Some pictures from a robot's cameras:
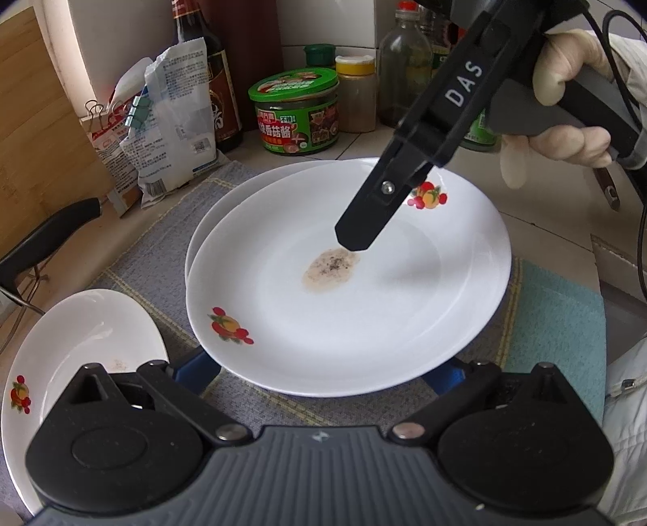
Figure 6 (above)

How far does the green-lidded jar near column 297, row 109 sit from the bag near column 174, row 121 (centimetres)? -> 13.0
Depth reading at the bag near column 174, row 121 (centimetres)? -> 26.5
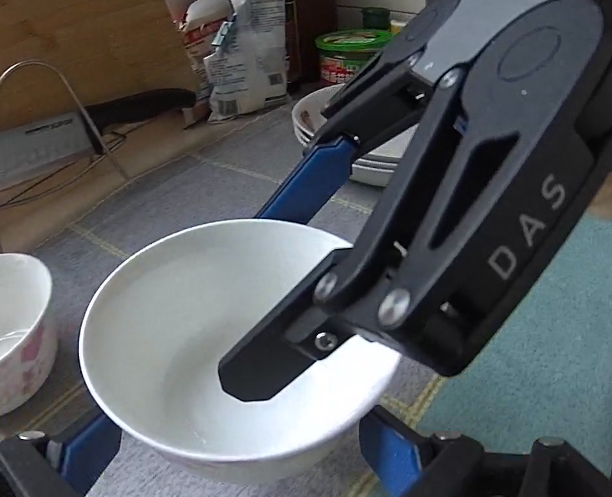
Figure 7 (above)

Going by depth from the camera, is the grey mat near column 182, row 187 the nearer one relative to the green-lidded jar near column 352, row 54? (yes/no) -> Yes.
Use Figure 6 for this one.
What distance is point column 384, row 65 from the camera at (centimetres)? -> 30.9
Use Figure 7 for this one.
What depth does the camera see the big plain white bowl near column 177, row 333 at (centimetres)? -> 18.1
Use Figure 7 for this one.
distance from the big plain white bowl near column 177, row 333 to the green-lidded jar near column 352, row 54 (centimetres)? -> 47.4
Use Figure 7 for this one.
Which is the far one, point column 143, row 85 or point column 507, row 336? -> point column 143, row 85
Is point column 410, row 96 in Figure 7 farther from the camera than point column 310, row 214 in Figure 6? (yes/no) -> No.
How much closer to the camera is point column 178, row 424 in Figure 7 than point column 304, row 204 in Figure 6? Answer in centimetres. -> 6.0
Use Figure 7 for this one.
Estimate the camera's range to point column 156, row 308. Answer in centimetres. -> 17.8
